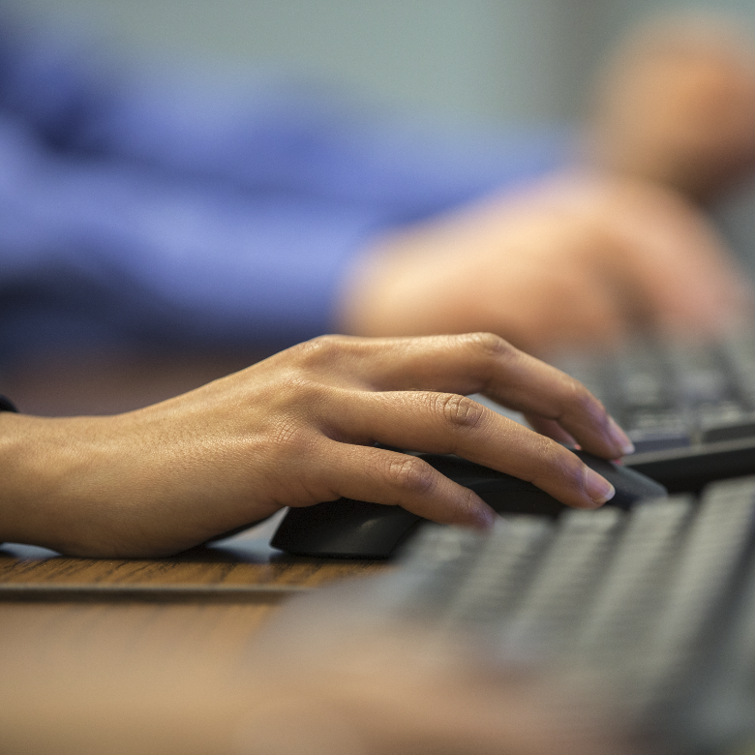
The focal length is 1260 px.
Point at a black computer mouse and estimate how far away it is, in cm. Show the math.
Pixel: (401, 524)
Edges: (270, 541), (662, 486)
Apparent size = √((662 − 270)² + (541 − 486)²) = 396 px
Real size ≈ 11.0 cm
Distance = focal length × real size / apparent size = 1260 × 11.0 / 396 = 35.0 cm
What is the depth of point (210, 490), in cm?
34.6
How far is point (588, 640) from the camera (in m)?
0.263
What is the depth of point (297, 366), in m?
0.369
